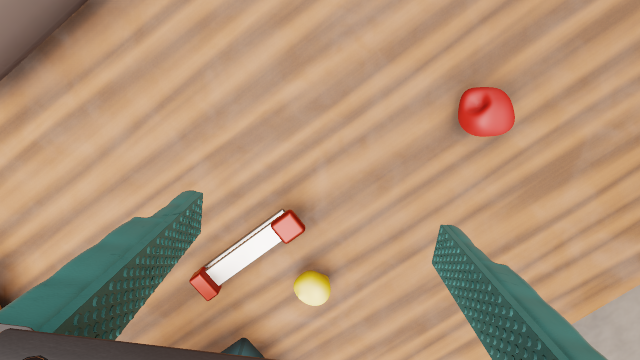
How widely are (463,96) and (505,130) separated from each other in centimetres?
5.4

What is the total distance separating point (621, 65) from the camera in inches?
15.70

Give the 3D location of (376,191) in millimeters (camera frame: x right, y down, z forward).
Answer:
(65, 13, 433)

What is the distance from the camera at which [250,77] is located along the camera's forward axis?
40.1 centimetres

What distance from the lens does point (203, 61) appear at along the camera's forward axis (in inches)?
15.62

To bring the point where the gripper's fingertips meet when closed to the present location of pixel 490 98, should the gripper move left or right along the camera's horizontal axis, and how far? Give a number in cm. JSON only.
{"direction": "right", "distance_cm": 16.7}

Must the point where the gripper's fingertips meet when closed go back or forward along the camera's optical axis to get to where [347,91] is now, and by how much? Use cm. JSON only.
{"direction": "forward", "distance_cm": 19.8}

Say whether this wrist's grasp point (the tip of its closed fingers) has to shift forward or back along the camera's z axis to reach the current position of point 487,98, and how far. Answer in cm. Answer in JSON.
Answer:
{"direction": "forward", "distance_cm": 16.4}

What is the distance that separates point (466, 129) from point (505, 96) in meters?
0.047

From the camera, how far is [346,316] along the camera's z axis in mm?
473

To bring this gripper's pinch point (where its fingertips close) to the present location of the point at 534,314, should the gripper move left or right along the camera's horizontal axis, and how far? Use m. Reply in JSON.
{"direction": "right", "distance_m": 0.071}

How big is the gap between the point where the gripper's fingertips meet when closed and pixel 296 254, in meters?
0.255

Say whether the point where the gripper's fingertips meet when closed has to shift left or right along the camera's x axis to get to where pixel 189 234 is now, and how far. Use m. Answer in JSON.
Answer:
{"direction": "left", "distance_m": 0.064}

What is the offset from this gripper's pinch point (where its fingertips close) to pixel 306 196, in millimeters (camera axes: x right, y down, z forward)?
(-16, -8, 227)

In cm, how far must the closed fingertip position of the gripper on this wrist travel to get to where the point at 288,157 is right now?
22.5

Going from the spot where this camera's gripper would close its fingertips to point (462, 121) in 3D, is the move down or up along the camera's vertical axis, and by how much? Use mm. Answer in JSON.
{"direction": "up", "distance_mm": 87}

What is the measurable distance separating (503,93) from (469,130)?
47 millimetres

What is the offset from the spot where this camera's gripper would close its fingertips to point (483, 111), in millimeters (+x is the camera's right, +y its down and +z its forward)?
(159, -93, 159)

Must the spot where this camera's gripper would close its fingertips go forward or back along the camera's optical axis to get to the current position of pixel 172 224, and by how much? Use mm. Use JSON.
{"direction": "back", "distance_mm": 47}

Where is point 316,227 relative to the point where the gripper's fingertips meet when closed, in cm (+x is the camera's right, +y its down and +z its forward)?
(-0.4, 2.9, 23.7)
